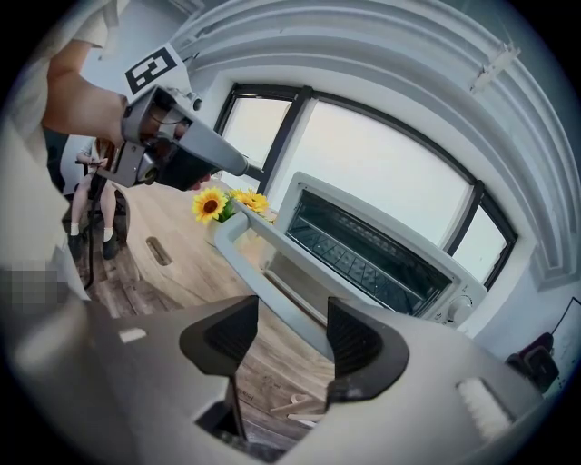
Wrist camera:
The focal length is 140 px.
What's the depth to the handle seen at (264, 282)? Reply in plain English.
Answer: Its depth is about 10.5 cm.
Is the camera closer to the spot at (366, 242) than to the spot at (323, 128)? Reply YES or NO.
Answer: YES
I need to know which is nearer the camera, the spot at (354, 190) or the spot at (238, 162). Reply in plain English.
Answer: The closer one is the spot at (238, 162).
depth from camera for the spot at (399, 163)
Reply in plain English.
Answer: The camera is 85.4 cm from the spot at (399, 163).
Distance of the spot at (317, 311) from the lens? Reply in plain English.
Answer: About 26.9 cm from the camera.
How far into the scene is the spot at (214, 126), counting from the camera? Reply in plain English.
Answer: Roughly 122.4 cm.
